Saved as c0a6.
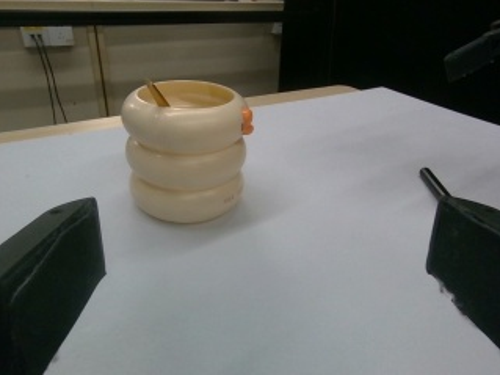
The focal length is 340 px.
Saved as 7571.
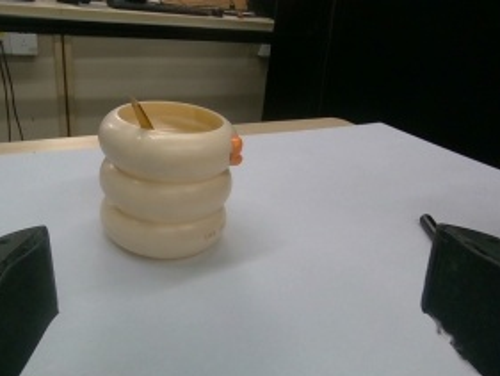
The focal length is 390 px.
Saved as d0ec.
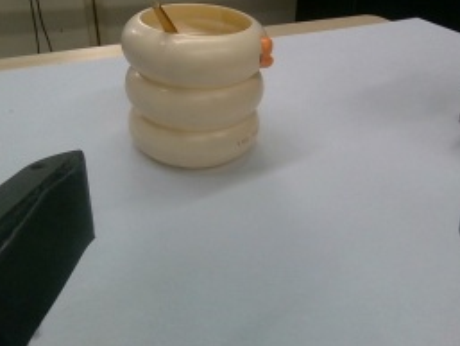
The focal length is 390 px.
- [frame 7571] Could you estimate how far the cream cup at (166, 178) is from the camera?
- 0.26 metres
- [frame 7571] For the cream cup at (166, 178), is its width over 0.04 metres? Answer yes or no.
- yes
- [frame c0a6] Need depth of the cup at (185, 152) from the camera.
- 0.25 metres
